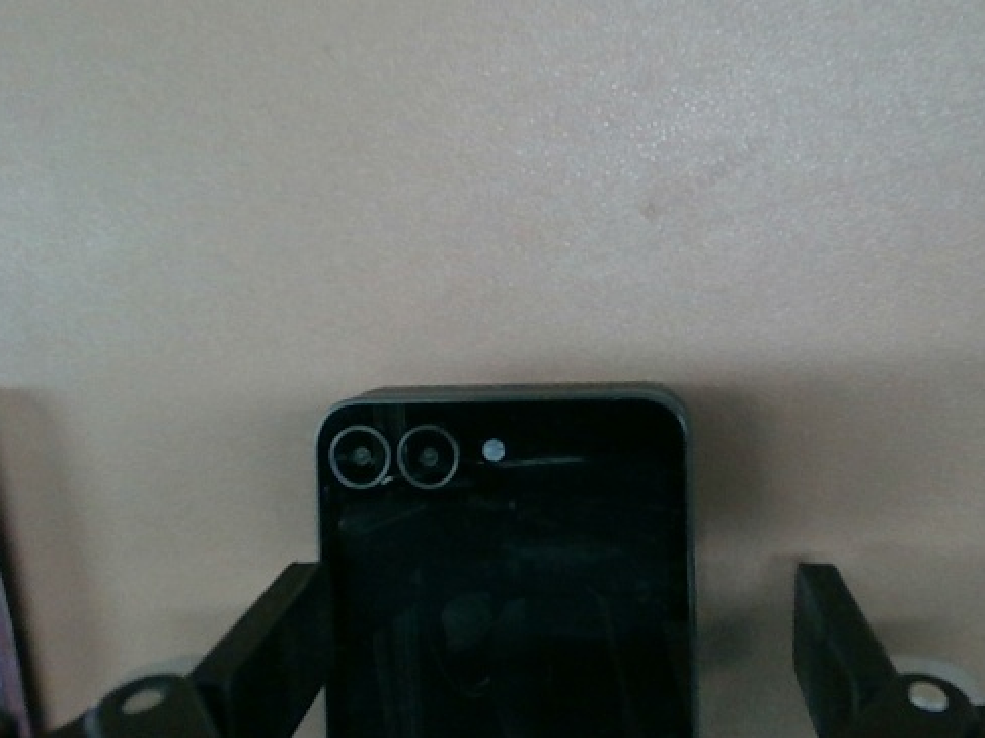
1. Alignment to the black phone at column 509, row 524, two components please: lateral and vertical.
Left 0.01 m and up 0.02 m.
